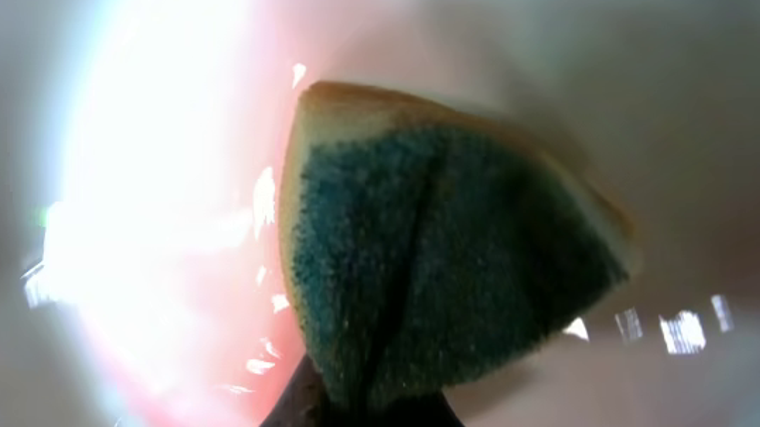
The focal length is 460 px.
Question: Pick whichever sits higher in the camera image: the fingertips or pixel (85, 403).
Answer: the fingertips

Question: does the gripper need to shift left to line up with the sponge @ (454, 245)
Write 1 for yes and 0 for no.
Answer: 0

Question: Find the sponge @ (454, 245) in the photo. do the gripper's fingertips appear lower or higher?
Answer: lower

